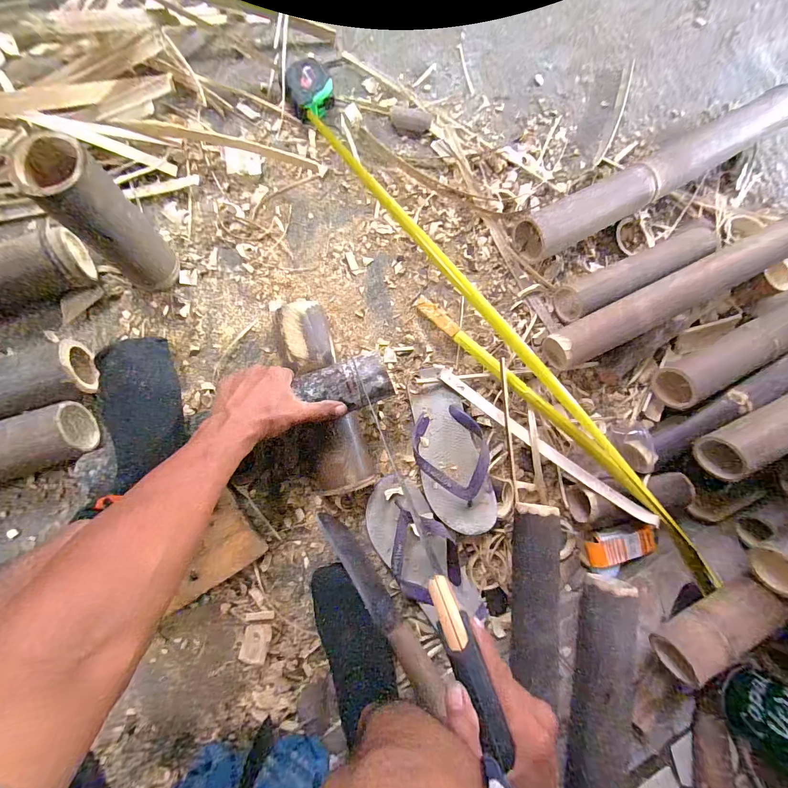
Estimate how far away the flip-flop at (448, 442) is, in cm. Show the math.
Opposite edges: (428, 368), (474, 536)
Physical size across the view ≈ 26.8 cm
Apparent size = √((474 − 428)² + (536 − 368)²) = 174 px
Focal length ≈ 360 px
Distance = focal length × physical size ÷ apparent size = 360 × 26.8 ÷ 174 = 55.4 cm
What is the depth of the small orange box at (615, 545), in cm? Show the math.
Opposite edges: (584, 554), (656, 543)
Physical size across the view ≈ 12.0 cm
Apparent size = √((656 − 584)² + (554 − 543)²) = 73 px
Distance = focal length × physical size ÷ apparent size = 360 × 12.0 ÷ 73 = 59.2 cm
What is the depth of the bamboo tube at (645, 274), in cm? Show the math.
Opposite edges: (554, 310), (716, 232)
Physical size across the view ≈ 31.7 cm
Apparent size = √((716 − 554)² + (310 − 232)²) = 180 px
Distance = focal length × physical size ÷ apparent size = 360 × 31.7 ÷ 180 = 63.4 cm
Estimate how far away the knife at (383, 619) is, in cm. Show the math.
Opposite edges: (328, 514), (444, 718)
Physical size across the view ≈ 33.1 cm
Apparent size = √((444 − 328)² + (718 − 514)²) = 235 px
Distance = focal length × physical size ÷ apparent size = 360 × 33.1 ÷ 235 = 50.7 cm
